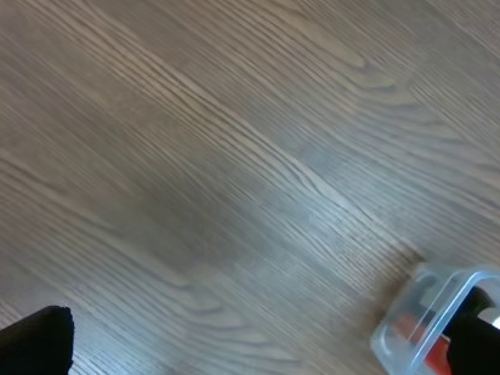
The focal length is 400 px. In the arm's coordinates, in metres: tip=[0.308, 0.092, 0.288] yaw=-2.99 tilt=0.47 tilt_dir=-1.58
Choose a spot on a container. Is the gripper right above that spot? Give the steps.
Container: at (408, 320)
Going straight down, the gripper lands at: (235, 226)
Error right in the image ≈ 0.176 m
Error up in the image ≈ -0.097 m
Image right, in the arm's axes = (cos(yaw), sin(yaw)) = (cos(-2.99), sin(-2.99)) = (-0.989, -0.151)
Image up, in the arm's axes = (-sin(yaw), cos(yaw)) = (0.151, -0.989)
Move = error right × image right + error up × image up = 0.176 × (-0.989, -0.151) + (-0.097) × (0.151, -0.989) = (-0.189, 0.069) m
Target = tip + move = (0.308, 0.092) + (-0.189, 0.069) = (0.119, 0.161) m
Distance to move = √((-0.189)² + 0.069²) = 0.201 m
Lined up (within 0.02 m)? 0.201 ≥ 0.02, so no
